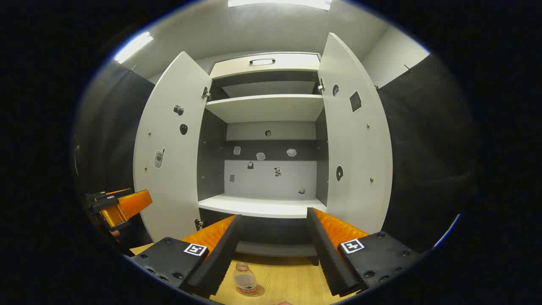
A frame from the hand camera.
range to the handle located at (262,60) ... 50cm
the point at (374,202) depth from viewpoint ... 17cm
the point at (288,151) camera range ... 76cm
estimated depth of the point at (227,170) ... 77cm
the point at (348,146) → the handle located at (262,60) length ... 59cm
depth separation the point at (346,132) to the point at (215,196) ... 34cm
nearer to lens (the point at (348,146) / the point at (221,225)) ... the point at (221,225)
